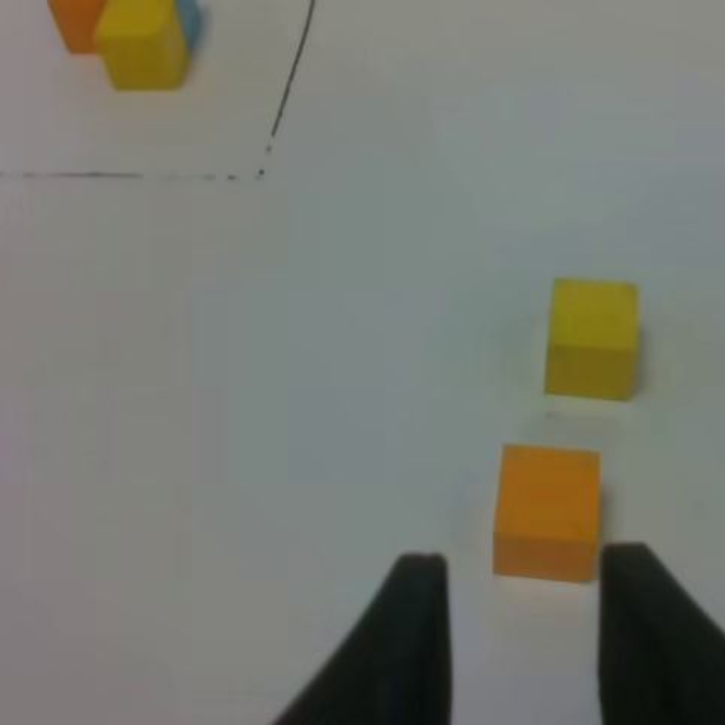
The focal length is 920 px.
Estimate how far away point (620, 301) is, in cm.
42.6
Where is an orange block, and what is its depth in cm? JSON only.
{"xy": [549, 512], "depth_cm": 36.2}
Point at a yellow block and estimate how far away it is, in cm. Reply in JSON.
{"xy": [592, 337], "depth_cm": 41.3}
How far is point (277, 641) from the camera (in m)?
0.367
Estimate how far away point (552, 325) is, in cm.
41.8
